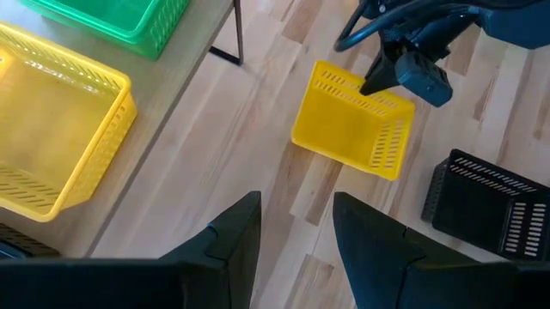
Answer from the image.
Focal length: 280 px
1. I need to point straight at the black basket located at (20, 247). How much left/right, how much up/down? [centimeters]
You'd go 18.3 cm to the left and 6.5 cm down.
2. Please say distance from gripper finger tip until the yellow basket located at (352, 125). [centimeters]
The gap is 33.3 cm.
3. distance camera the black basket located at (20, 247)
[centimeters]
It's roughly 18.5 cm from the lens.
